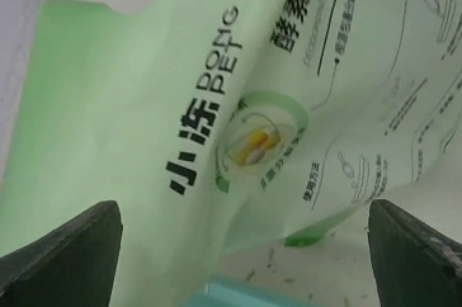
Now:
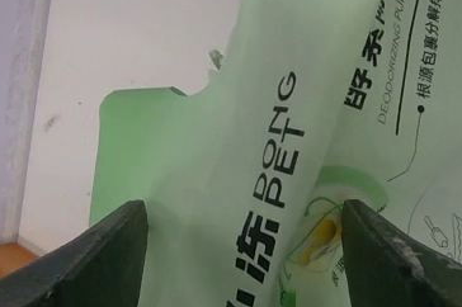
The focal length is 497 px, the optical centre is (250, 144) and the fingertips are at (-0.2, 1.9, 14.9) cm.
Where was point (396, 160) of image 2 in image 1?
[316, 94]
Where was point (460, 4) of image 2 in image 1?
out of view
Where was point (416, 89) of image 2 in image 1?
[334, 46]
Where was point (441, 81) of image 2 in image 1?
[353, 45]
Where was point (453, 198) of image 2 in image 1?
[363, 143]
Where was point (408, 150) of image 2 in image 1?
[325, 88]
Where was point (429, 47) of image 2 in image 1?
[346, 19]
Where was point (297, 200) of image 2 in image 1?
[234, 94]
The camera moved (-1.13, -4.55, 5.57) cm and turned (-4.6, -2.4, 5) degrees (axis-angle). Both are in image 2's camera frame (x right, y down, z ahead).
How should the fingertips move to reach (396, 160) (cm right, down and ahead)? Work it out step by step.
Same point in image 1: (316, 94)
Lens distortion: small
With the camera's turn undone = (316, 94) rotated by (4.6, 2.4, -5) degrees = (332, 46)
Disparity in y = 46 - 160 = -114 px
Pixels from centre = 46 - 144 = -98 px
Depth = (focal length * move down - pixels from centre * move ahead) / disparity = (497 * (-4.55) - (-98) * 5.57) / (-114) = (-2261.35 - (-545.86)) / (-114) = -1715.49 / (-114) = 15.0 cm
Right of the camera = (x - centre x) * depth / focal length = (396 - 250) * 15.0 / 497 = 4.4 cm
Down from the camera = (y - centre y) * depth / focal length = (160 - 144) * 15.0 / 497 = 0.5 cm
From the fingertips = (right, down, depth) - fingertips = (4.4, 0.5, 15.0) - (-0.2, 1.9, 14.9) = (4.6, -1.4, 0.1) cm
Would the fingertips close on that exact spot? maybe
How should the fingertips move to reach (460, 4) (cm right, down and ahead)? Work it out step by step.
Same point in image 1: out of view, so can't triangulate
Depth ≈ 15.3 cm
Right of the camera = (x - centre x) * depth / focal length = (460 - 250) * 15.3 / 497 = 6.5 cm
Down from the camera = (y - centre y) * depth / focal length = (4 - 144) * 15.3 / 497 = -4.3 cm
From the fingertips = (right, down, depth) - fingertips = (6.5, -4.3, 15.3) - (-0.2, 1.9, 14.9) = (6.7, -6.2, 0.4) cm
Would the fingertips close on that exact spot? no
